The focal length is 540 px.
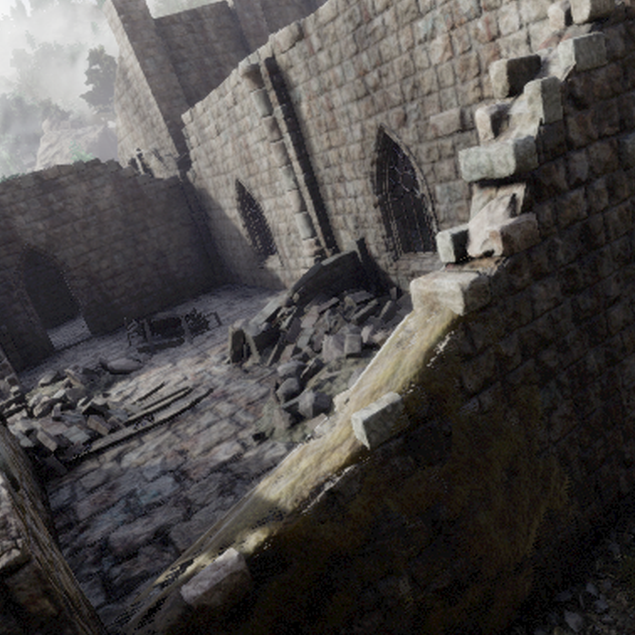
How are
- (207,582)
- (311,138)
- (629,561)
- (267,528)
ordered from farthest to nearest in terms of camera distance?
(311,138) > (629,561) > (267,528) > (207,582)

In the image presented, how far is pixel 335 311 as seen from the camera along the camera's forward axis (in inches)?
509

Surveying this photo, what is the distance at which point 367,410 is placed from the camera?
521 cm

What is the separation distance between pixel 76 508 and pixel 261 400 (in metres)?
3.73

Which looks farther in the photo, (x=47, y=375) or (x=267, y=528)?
(x=47, y=375)

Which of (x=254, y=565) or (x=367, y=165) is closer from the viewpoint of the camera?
(x=254, y=565)

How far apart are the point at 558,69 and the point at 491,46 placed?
10.8 feet

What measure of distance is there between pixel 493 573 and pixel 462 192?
7.22 metres

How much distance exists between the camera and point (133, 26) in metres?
22.0

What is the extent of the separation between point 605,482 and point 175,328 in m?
15.5

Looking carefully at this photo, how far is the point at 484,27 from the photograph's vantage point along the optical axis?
8.99 meters

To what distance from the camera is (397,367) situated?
18.4 feet

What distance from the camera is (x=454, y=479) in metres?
5.73

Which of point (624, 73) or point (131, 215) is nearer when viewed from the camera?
point (624, 73)

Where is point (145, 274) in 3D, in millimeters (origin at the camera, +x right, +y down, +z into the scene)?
(-7265, -1753, 23188)

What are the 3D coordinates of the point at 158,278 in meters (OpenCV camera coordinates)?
(-6.79, -1.63, 23.48)

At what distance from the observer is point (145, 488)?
8.88m

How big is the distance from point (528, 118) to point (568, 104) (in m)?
0.53

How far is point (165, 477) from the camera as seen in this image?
29.4ft

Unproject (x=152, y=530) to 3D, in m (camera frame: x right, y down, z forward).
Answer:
(-2.34, 3.04, 7.56)

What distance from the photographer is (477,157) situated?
20.0ft

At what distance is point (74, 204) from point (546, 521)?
20.6 meters

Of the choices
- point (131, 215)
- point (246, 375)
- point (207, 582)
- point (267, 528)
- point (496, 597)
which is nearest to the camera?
point (207, 582)
